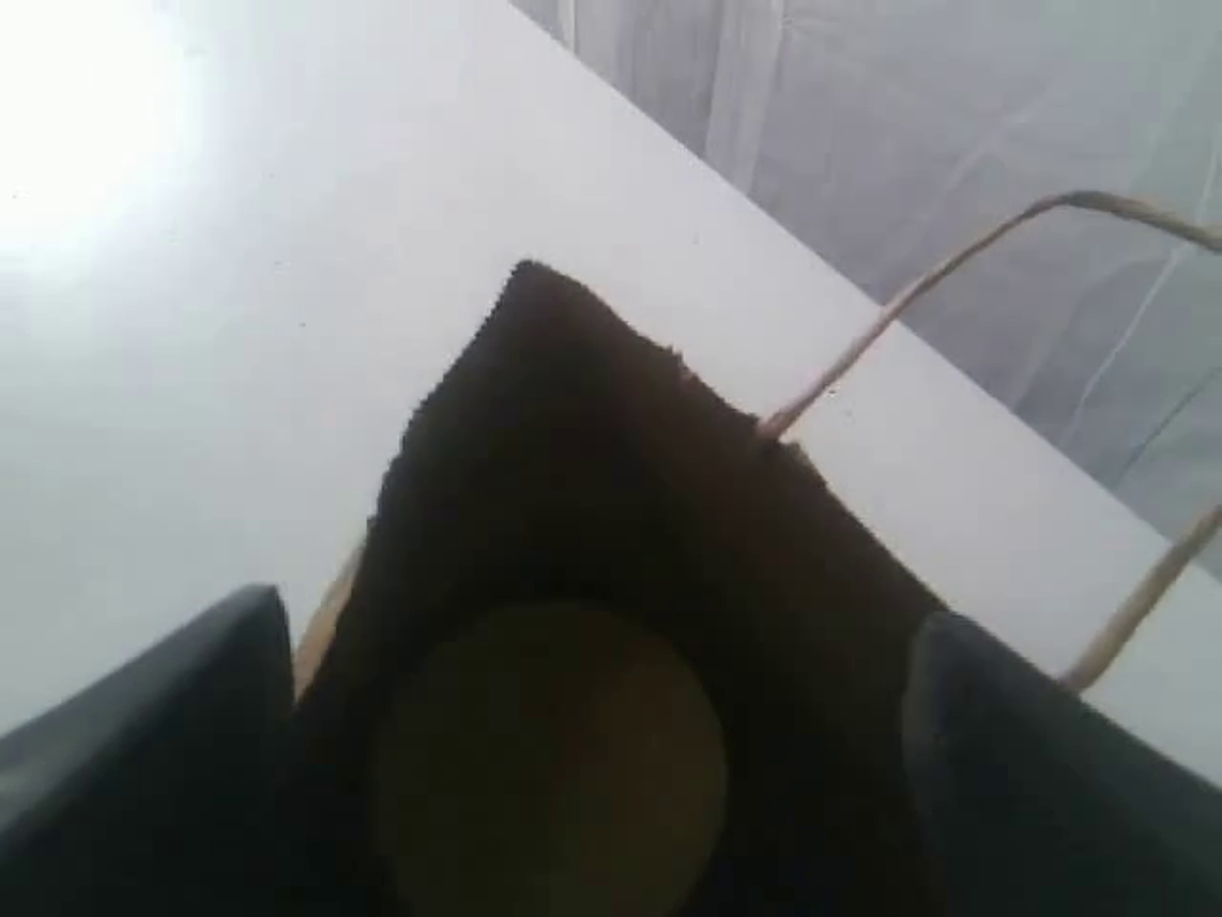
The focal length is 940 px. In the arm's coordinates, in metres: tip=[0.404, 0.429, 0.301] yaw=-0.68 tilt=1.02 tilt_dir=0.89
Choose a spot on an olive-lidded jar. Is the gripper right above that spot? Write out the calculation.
Olive-lidded jar: pixel (550, 765)
Where the gripper would land: (592, 894)
Offset right in the picture ≈ -0.011 m
Offset up in the picture ≈ 0.030 m
Picture right, in the arm's axes = (cos(yaw), sin(yaw)) = (cos(-0.68), sin(-0.68)) = (0.778, -0.629)
Picture up, in the arm's axes = (-sin(yaw), cos(yaw)) = (0.629, 0.778)
Move = offset right * picture right + offset up * picture up = -0.011 * (0.778, -0.629) + 0.030 * (0.629, 0.778) = (0.010, 0.030) m
Goal = tip + move = (0.404, 0.429) + (0.010, 0.030) = (0.414, 0.459) m
Distance to move = sqrt(0.010^2 + 0.030^2) = 0.032 m
Lined up (within 0.02 m)? 0.032 >= 0.02, so no
